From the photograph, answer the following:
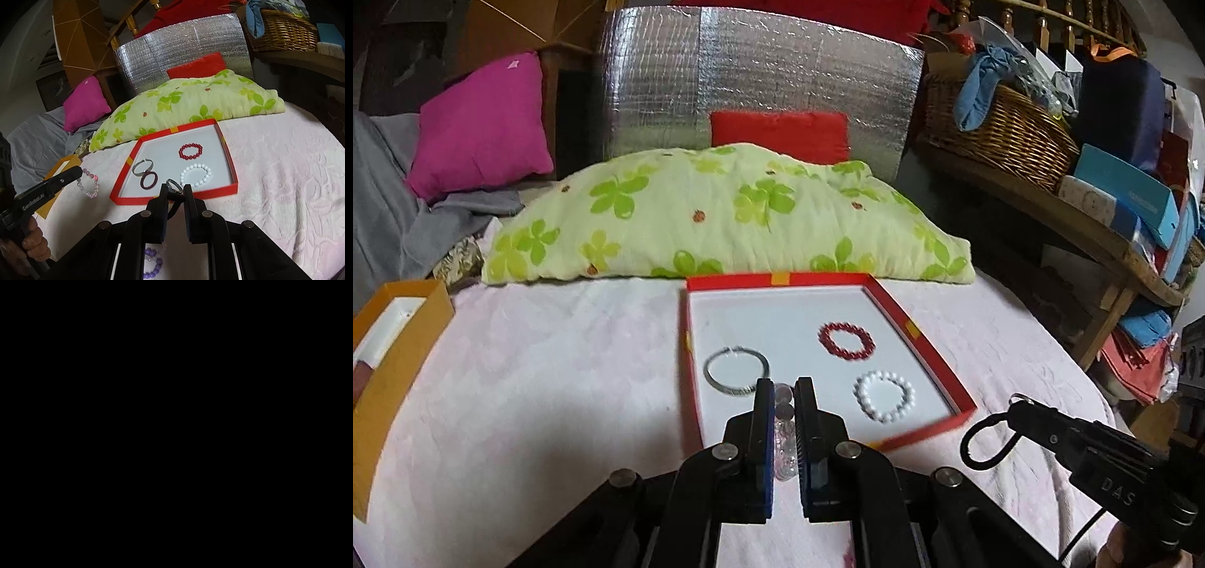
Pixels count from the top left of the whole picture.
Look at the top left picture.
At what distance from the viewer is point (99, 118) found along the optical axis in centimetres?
82.4

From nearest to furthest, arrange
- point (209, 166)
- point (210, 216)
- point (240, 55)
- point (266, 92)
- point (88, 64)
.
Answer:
point (210, 216), point (209, 166), point (266, 92), point (240, 55), point (88, 64)

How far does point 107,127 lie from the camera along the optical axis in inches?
23.94

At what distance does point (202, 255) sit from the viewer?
0.137m

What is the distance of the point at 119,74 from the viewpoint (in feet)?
3.410

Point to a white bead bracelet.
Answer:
(196, 175)

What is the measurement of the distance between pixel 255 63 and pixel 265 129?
729mm

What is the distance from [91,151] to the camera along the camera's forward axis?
2.002 ft

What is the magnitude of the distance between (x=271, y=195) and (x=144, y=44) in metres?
1.130

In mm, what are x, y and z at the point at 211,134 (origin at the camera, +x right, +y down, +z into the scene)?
(115, -18, 388)

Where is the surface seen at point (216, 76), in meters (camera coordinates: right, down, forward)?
(0.235, -0.355, 0.660)

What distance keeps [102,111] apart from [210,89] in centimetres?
69.1

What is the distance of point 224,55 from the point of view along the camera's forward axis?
2.516 ft

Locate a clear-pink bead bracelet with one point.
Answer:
(89,183)

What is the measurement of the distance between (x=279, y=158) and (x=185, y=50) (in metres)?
0.917

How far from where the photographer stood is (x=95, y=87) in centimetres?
80.9

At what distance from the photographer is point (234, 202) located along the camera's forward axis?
0.194m

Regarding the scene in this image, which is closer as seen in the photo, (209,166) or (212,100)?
(209,166)

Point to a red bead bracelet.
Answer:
(190, 151)

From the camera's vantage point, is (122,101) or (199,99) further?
(122,101)

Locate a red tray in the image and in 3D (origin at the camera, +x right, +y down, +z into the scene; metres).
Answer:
[229,159], at (0.119, 0.040, 0.262)
